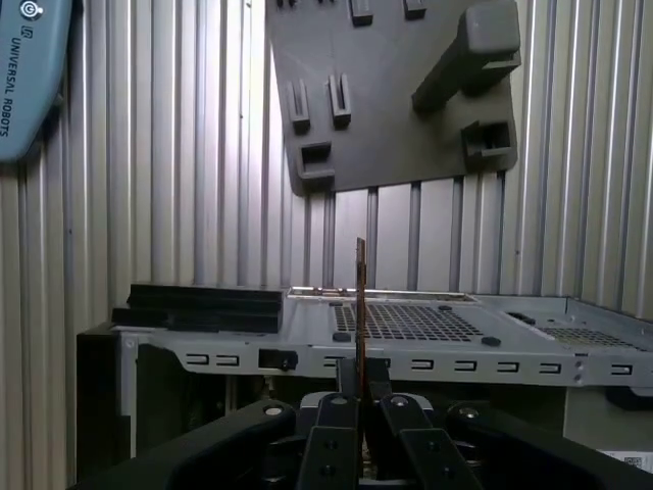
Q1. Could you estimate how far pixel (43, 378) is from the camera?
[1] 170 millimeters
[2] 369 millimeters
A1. 2

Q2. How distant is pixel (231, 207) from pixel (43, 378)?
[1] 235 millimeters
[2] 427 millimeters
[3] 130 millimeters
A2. 1

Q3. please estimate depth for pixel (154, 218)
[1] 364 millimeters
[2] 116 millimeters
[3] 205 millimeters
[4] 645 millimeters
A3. 1

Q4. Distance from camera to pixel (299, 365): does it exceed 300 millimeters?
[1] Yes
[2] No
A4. 2

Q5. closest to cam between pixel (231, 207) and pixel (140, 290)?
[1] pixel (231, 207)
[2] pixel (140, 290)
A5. 2

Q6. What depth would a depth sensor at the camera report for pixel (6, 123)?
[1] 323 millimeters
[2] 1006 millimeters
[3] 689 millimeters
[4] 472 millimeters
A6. 1

